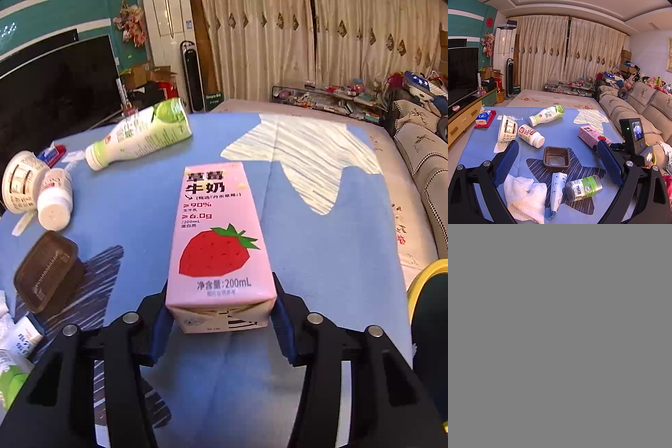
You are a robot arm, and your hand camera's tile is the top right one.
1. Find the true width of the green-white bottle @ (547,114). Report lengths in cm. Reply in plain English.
Width-wise, the green-white bottle @ (547,114) comes in at 5.6 centimeters.
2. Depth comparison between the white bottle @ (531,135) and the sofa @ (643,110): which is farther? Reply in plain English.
Depth comparison of the white bottle @ (531,135) and the sofa @ (643,110): the farther is the sofa.
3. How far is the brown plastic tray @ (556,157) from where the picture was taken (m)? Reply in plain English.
From where the picture was taken, the brown plastic tray @ (556,157) is about 0.291 meters away.
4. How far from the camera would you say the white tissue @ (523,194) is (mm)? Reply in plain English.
The white tissue @ (523,194) appears at a camera distance of 146 millimeters.
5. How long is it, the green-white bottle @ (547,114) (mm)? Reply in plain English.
The physical length of the green-white bottle @ (547,114) comes to roughly 153 millimeters.
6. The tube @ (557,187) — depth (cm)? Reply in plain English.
The depth of the tube @ (557,187) is 18.6 centimeters.
